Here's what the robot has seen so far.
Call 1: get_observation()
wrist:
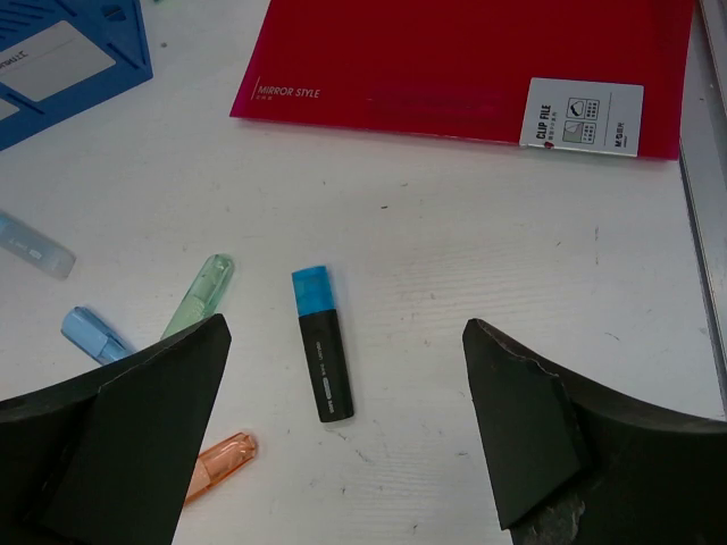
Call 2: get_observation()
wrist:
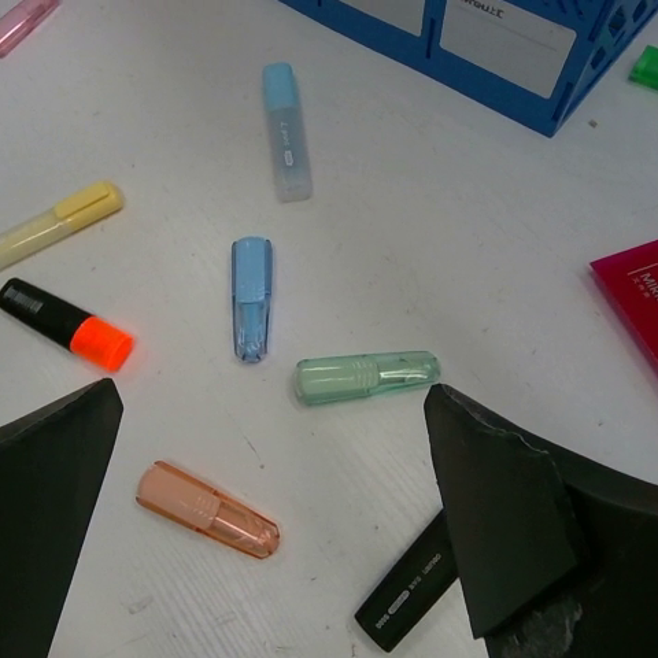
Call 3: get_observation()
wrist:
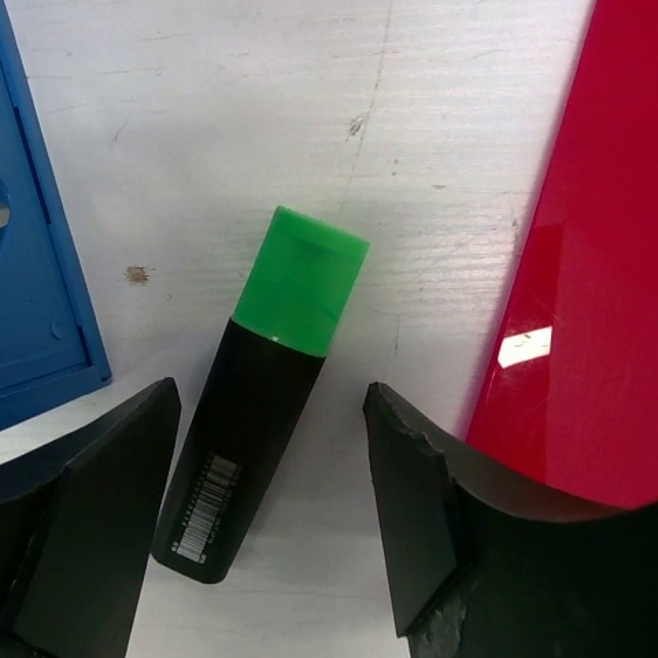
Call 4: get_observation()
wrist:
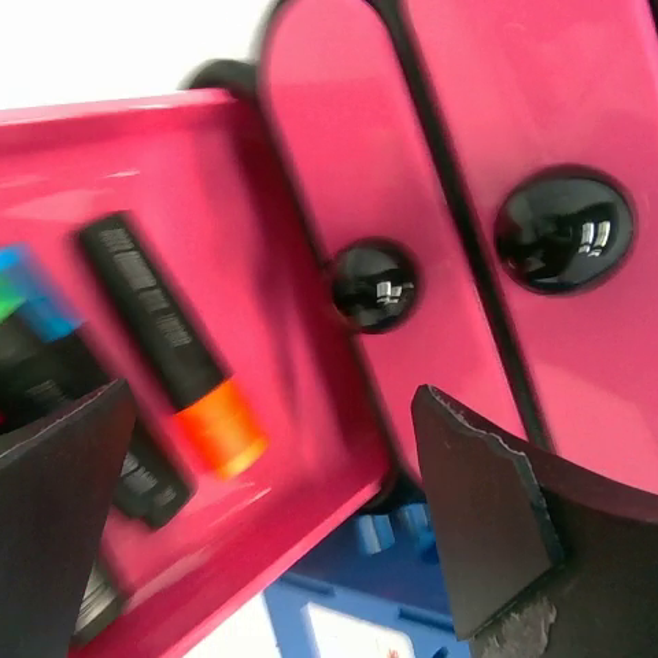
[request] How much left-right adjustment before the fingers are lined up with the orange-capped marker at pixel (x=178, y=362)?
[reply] left 0.035 m
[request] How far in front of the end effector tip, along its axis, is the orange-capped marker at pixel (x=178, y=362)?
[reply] 0.032 m
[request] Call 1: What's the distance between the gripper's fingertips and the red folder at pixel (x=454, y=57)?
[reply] 0.258 m
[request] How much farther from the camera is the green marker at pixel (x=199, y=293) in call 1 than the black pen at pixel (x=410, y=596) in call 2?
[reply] 0.067 m
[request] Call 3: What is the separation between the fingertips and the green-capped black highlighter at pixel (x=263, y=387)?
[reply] 0.011 m
